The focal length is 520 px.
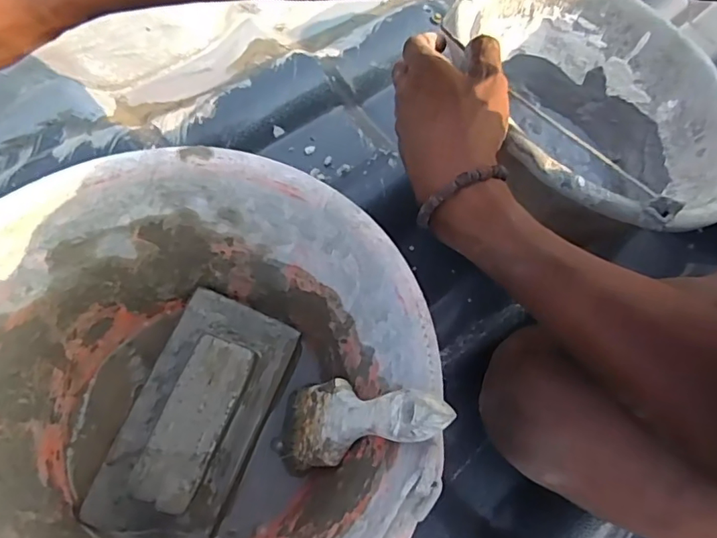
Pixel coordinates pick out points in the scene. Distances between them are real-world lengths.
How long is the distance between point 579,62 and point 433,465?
45.7 centimetres

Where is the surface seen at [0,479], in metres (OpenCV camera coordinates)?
(-0.180, 0.106, 0.262)

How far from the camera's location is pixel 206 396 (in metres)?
0.302

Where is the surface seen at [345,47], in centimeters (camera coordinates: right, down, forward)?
(-1.5, -25.4, 59.9)

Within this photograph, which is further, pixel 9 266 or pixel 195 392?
pixel 195 392

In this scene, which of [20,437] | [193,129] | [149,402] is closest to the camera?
[20,437]

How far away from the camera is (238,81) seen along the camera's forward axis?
53.0 centimetres

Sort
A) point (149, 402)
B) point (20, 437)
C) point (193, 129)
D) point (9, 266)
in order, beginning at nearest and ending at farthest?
1. point (9, 266)
2. point (20, 437)
3. point (149, 402)
4. point (193, 129)

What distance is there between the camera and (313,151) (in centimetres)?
53.7

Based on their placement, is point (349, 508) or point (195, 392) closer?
point (349, 508)

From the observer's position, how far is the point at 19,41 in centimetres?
31.6

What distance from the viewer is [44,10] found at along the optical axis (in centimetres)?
30.7

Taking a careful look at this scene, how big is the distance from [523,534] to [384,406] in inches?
9.83

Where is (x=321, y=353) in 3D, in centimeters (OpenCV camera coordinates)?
(-2.5, 5.8, 35.5)

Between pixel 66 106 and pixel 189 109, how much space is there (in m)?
0.108

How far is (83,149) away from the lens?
0.438 meters

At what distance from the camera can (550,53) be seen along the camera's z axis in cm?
52.2

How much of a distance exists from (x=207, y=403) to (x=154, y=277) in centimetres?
9.2

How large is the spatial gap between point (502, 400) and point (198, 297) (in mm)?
228

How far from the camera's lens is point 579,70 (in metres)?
0.528

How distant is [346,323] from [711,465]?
230mm

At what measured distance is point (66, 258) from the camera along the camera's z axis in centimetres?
27.9
